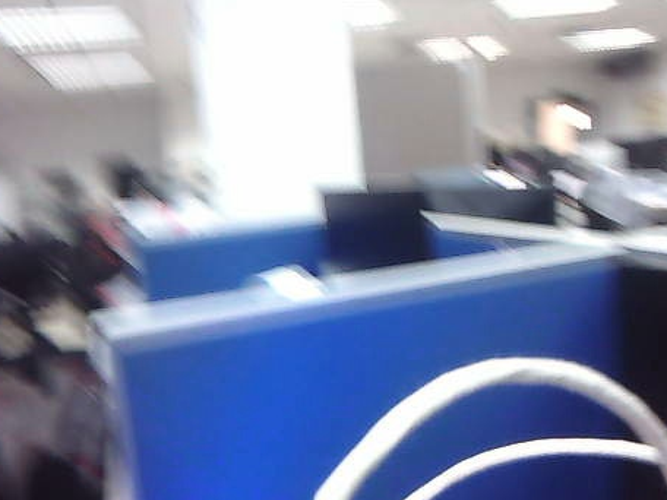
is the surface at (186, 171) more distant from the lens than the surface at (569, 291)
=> yep
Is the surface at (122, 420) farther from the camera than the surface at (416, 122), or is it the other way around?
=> the surface at (416, 122)
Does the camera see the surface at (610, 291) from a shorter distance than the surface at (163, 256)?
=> yep
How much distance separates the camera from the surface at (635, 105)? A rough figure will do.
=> 20 feet
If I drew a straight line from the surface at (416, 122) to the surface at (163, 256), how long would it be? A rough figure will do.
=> 6 feet
